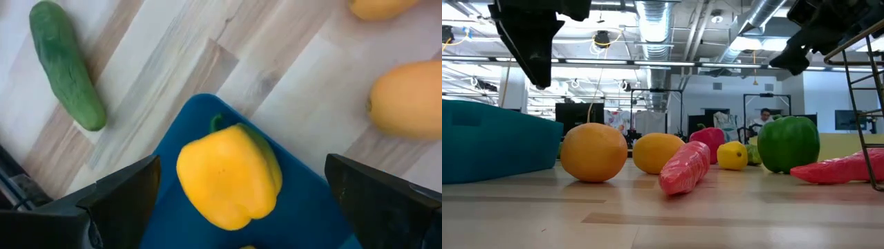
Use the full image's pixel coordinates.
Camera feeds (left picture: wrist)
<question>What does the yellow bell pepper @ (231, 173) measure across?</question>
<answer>3.0 inches</answer>
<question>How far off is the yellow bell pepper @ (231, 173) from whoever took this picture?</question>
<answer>6.2 inches</answer>
